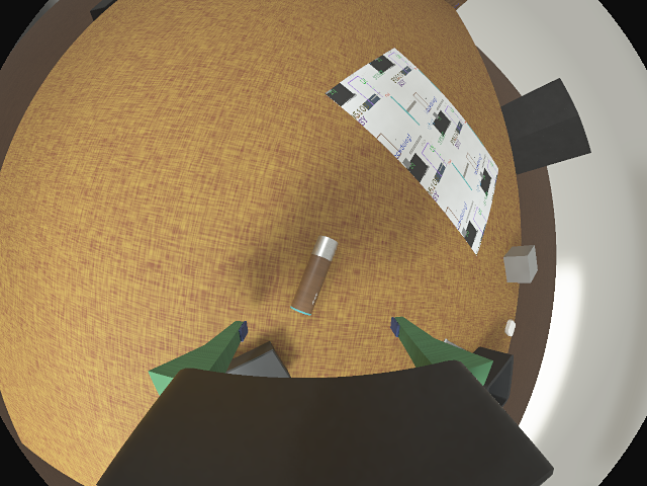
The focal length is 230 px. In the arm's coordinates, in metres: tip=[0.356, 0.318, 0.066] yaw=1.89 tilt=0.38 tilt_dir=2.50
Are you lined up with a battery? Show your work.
Battery: at (314, 275)
Spot straight below the gripper: (304, 314)
Error right in the picture ≈ 0.005 m
Error up in the picture ≈ 0.034 m
Picture right, in the arm's axes = (cos(yaw), sin(yaw)) = (cos(1.89), sin(1.89)) = (-0.314, 0.949)
Picture up, in the arm's axes = (-sin(yaw), cos(yaw)) = (-0.949, -0.314)
Move = error right · picture right + error up · picture up = 0.005 · (-0.314, 0.949) + 0.034 · (-0.949, -0.314) = (-0.034, -0.006) m
New position = tip + move = (0.356, 0.318) + (-0.034, -0.006) = (0.322, 0.312) m
Distance to move = √((-0.034)² + (-0.006)²) = 0.035 m
Lined up (within 0.02 m)? 0.035 ≥ 0.02, so no
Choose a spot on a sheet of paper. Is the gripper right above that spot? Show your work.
Sheet of paper: at (424, 138)
Spot straight below the gripper: (304, 314)
Error right in the picture ≈ 0.165 m
Error up in the picture ≈ 0.203 m
Picture right, in the arm's axes = (cos(yaw), sin(yaw)) = (cos(1.89), sin(1.89)) = (-0.314, 0.949)
Picture up, in the arm's axes = (-sin(yaw), cos(yaw)) = (-0.949, -0.314)
Move = error right · picture right + error up · picture up = 0.165 · (-0.314, 0.949) + 0.203 · (-0.949, -0.314) = (-0.244, 0.093) m
New position = tip + move = (0.356, 0.318) + (-0.244, 0.093) = (0.112, 0.411) m
Distance to move = √((-0.244)² + 0.093²) = 0.261 m
Lined up (within 0.02 m)? 0.261 ≥ 0.02, so no
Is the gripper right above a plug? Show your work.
Plug: at (510, 327)
Spot straight below the gripper: (304, 314)
Error right in the picture ≈ 0.381 m
Error up in the picture ≈ -0.094 m
Picture right, in the arm's axes = (cos(yaw), sin(yaw)) = (cos(1.89), sin(1.89)) = (-0.314, 0.949)
Picture up, in the arm's axes = (-sin(yaw), cos(yaw)) = (-0.949, -0.314)
Move = error right · picture right + error up · picture up = 0.381 · (-0.314, 0.949) + (-0.094) · (-0.949, -0.314) = (-0.030, 0.391) m
New position = tip + move = (0.356, 0.318) + (-0.030, 0.391) = (0.326, 0.709) m
Distance to move = √((-0.030)² + 0.391²) = 0.392 m
Lined up (within 0.02 m)? 0.392 ≥ 0.02, so no
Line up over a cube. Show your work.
Cube: at (521, 263)
Spot straight below the gripper: (304, 314)
Error right in the picture ≈ 0.361 m
Error up in the picture ≈ 0.026 m
Picture right, in the arm's axes = (cos(yaw), sin(yaw)) = (cos(1.89), sin(1.89)) = (-0.314, 0.949)
Picture up, in the arm's axes = (-sin(yaw), cos(yaw)) = (-0.949, -0.314)
Move = error right · picture right + error up · picture up = 0.361 · (-0.314, 0.949) + 0.026 · (-0.949, -0.314) = (-0.138, 0.334) m
New position = tip + move = (0.356, 0.318) + (-0.138, 0.334) = (0.218, 0.652) m
Distance to move = √((-0.138)² + 0.334²) = 0.361 m
Lined up before moving (within 0.02 m)? 0.361 ≥ 0.02, so no
